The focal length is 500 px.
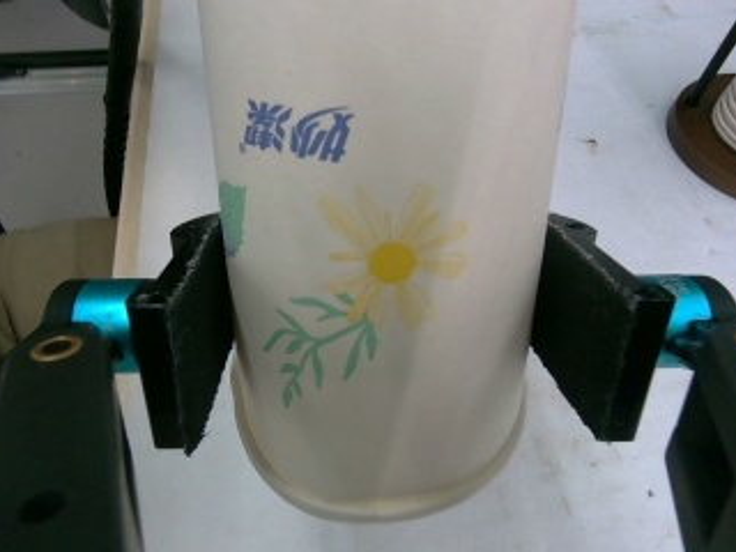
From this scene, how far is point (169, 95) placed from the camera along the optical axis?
1.001ft

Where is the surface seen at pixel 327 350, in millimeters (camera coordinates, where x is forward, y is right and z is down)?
(85, -7, 13)

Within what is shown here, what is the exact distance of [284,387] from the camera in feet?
0.297

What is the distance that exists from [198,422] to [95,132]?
138.1 centimetres

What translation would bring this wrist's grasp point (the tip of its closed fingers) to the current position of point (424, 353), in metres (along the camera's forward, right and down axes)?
(-0.027, 0.008, 0.005)

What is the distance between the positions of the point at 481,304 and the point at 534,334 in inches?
1.05

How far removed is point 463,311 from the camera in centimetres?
8.5

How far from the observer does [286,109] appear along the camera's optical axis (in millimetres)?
71

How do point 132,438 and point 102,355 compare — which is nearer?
point 102,355

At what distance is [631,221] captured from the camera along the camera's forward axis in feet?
0.871

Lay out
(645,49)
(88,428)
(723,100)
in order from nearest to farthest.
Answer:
(88,428) < (723,100) < (645,49)

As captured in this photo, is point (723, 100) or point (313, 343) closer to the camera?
point (313, 343)

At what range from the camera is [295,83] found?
0.228ft

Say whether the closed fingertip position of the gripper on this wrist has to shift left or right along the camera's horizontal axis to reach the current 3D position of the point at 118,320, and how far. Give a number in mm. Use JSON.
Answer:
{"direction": "left", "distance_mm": 43}

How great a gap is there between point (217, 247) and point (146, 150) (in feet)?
0.721

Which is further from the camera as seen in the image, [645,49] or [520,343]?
[645,49]

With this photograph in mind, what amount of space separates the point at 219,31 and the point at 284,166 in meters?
0.022

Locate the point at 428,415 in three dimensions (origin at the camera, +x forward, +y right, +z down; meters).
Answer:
(0.090, 0.011, 0.025)

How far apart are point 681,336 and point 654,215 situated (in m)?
0.216

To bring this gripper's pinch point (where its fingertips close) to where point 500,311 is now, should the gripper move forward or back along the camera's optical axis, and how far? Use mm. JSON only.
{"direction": "back", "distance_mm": 24}

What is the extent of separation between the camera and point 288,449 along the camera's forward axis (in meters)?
0.097

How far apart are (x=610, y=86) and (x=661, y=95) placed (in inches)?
1.22

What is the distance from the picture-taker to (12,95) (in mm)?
1293

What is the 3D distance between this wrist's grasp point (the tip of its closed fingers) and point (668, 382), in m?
0.166

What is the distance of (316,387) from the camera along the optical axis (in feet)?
0.289

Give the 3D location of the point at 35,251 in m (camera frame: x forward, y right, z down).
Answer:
(0.340, -0.238, -0.017)

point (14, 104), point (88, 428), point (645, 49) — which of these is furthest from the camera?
point (14, 104)
